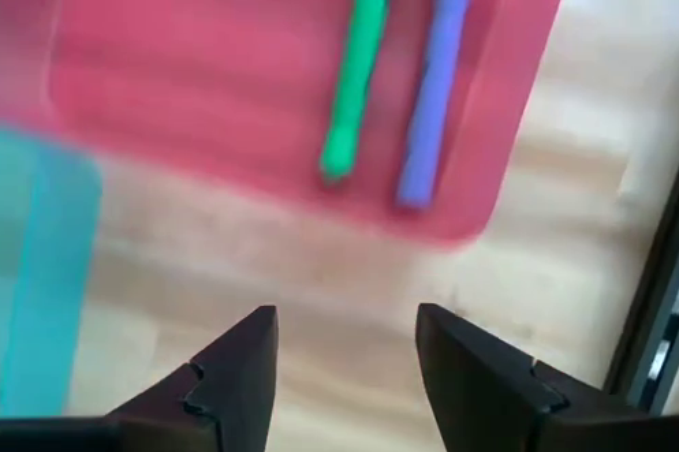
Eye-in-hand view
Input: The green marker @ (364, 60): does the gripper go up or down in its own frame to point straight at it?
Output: Up.
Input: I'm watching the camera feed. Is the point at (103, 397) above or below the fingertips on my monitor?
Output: Below.
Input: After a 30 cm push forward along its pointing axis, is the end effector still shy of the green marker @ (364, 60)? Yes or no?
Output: No.
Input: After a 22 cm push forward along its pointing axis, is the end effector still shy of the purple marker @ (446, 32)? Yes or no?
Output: No.
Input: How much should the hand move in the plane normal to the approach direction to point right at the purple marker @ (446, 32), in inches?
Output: Right by 2.2 in, then up by 3.1 in.
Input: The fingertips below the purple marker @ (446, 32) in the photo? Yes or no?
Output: Yes.
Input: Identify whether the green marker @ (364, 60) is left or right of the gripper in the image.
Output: Right.
